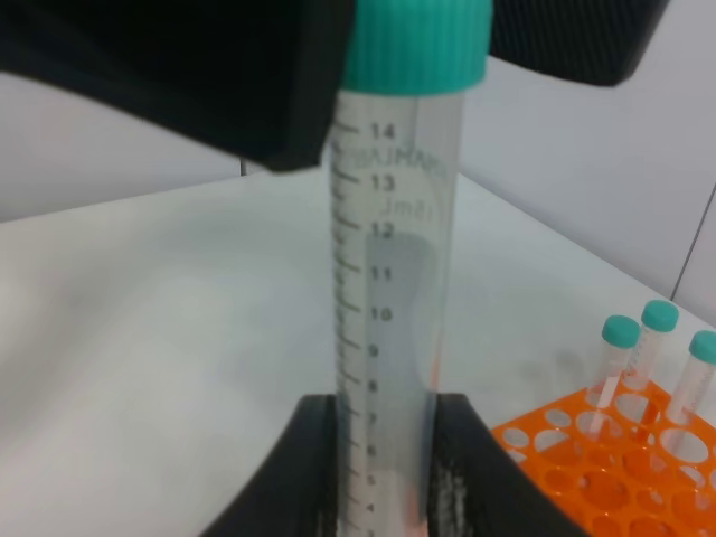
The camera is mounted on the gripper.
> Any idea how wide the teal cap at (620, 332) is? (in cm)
around 2.0 cm
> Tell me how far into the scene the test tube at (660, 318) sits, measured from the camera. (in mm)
around 431 mm
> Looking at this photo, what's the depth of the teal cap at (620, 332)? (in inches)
around 16.4 in
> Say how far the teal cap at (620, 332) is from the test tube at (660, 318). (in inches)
around 1.4 in
